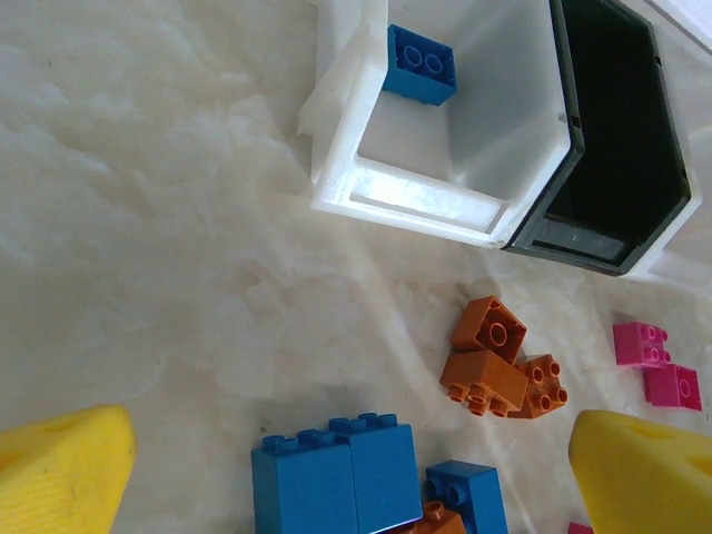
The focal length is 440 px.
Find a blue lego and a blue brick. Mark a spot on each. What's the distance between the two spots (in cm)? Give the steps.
Blue lego: at (421, 75), depth ≈ 27.1 cm
Blue brick: at (303, 475), depth ≈ 16.5 cm
Gap in the image plane ≈ 20.8 cm
Depth gap = 27.1 − 16.5 = 10.6 cm
Total distance = √(gap in the image plane² + depth gap²) = √(20.8² + 10.6²) = 23.3 cm
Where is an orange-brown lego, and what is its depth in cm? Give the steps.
Pixel: (487, 325)
Edges: (461, 318), (522, 342)
Size in the image = √((522 − 461)² + (342 − 318)²) = 66 px
Real size ≈ 3.7 cm
Distance = focal length × real size / size in the image = 440 × 3.7 / 66 = 24.7 cm
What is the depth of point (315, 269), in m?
0.223
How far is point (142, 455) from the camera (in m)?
0.167
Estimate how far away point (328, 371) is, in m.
0.214
